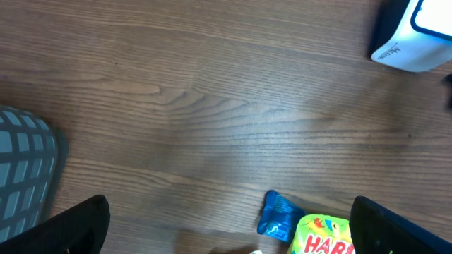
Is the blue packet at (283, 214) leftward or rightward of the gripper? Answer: right
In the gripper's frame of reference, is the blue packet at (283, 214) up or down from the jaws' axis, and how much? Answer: 171 mm down
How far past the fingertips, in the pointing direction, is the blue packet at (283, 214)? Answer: about 157 mm
